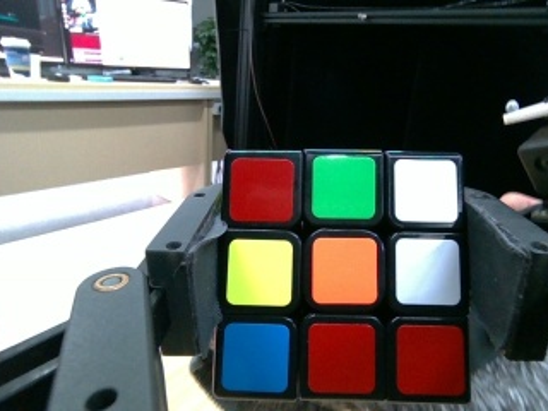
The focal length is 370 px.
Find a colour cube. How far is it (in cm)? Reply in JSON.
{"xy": [343, 286], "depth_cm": 9.0}
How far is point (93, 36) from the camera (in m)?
1.828
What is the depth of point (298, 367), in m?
0.090
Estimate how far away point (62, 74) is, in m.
1.592
